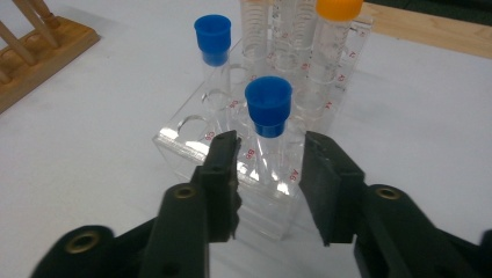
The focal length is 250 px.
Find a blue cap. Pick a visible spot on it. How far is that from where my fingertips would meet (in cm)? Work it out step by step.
Where the fingertips would meet: pixel (265, 153), depth ≈ 11.2 cm
Blue cap: pixel (268, 89), depth ≈ 7.8 cm
Forward = object depth - fingertip depth = 7.8 - 11.2 = -3.4 cm
Right of the fingertips ≈ -0.2 cm
Down from the fingertips ≈ -2.2 cm
Total distance = √(forward² + right² + down²) = √((-3.4)² + (-0.2)² + (-2.2)²) = 4.1 cm
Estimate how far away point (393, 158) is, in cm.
20.1
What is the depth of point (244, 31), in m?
0.156
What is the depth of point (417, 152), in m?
0.203
